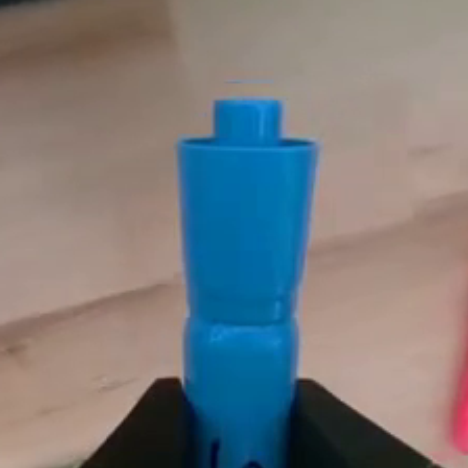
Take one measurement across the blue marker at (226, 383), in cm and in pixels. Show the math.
Physical size ≈ 1.5 cm
Edges: (184, 383), (293, 383)
Apparent size = 293 - 184 = 109 px
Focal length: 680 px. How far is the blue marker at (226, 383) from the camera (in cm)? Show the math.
Distance = focal length × physical size / apparent size = 680 × 1.5 / 109 = 9.4 cm
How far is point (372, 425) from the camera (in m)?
0.09
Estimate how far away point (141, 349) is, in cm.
22.8
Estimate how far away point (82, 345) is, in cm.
22.5
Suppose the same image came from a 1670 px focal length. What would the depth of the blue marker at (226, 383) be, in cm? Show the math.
Distance = focal length × physical size / apparent size = 1670 × 1.5 / 109 = 23.0 cm
